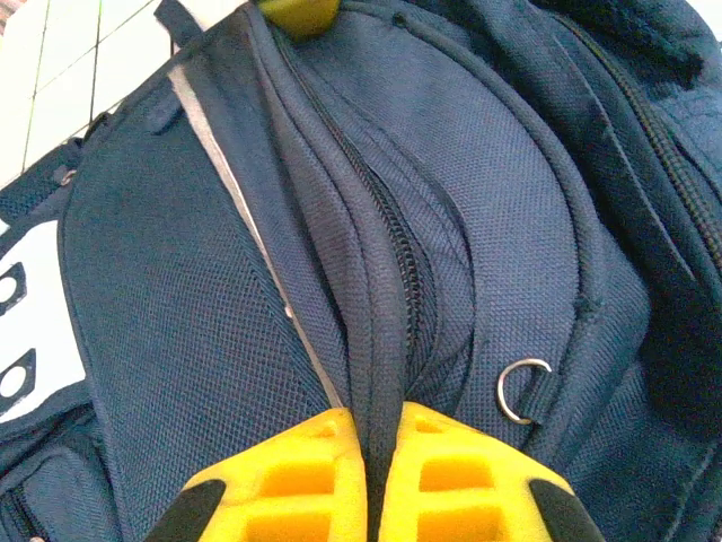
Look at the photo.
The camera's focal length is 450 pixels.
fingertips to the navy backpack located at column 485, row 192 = 7.3 cm
